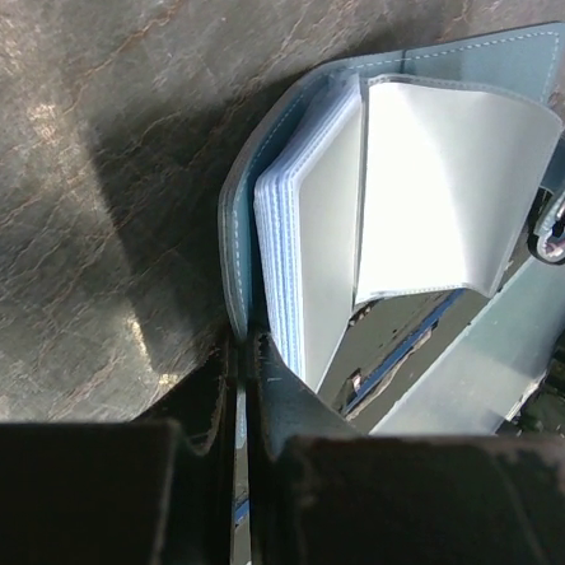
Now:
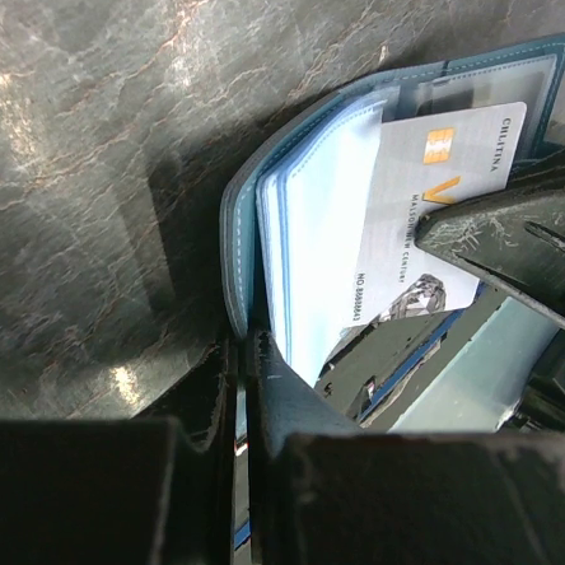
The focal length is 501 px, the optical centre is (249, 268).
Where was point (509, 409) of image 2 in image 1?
[534, 382]
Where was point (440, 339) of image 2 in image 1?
[431, 327]
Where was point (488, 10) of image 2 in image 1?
[437, 12]
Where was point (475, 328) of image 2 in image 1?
[474, 312]
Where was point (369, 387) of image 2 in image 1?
[355, 380]
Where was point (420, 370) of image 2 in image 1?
[411, 359]
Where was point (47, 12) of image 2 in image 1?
out of view
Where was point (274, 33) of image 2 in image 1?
[183, 81]
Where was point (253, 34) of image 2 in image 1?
[160, 86]
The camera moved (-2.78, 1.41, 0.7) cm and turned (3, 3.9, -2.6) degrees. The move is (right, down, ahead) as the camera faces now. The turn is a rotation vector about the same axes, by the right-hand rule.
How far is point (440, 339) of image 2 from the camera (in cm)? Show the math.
Same point in image 1: (431, 327)
Lens distortion: small
With the camera's turn undone = (431, 327) rotated by (-3, -3.9, 2.6) degrees = (391, 360)
Parallax in x = 391 − 440 = -49 px
Pixels from centre = 391 − 249 = 142 px
Depth = (focal length × move right − pixels from centre × move ahead) ÷ parallax = (501 × (-2.78) − 142 × 0.7) ÷ (-49) = (-1392.78 − 99.4) ÷ (-49) = -1492.18 ÷ (-49) = 30.5 cm
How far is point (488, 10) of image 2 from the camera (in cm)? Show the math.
Same point in image 1: (437, 12)
Lens distortion: small
With the camera's turn undone = (437, 12) rotated by (-3, -3.9, 2.6) degrees = (405, 57)
Parallax in x = 405 − 488 = -83 px
Pixels from centre = 405 − 249 = 156 px
Depth = (focal length × move right − pixels from centre × move ahead) ÷ parallax = (501 × (-2.78) − 156 × 0.7) ÷ (-83) = (-1392.78 − 109.2) ÷ (-83) = -1501.98 ÷ (-83) = 18.1 cm
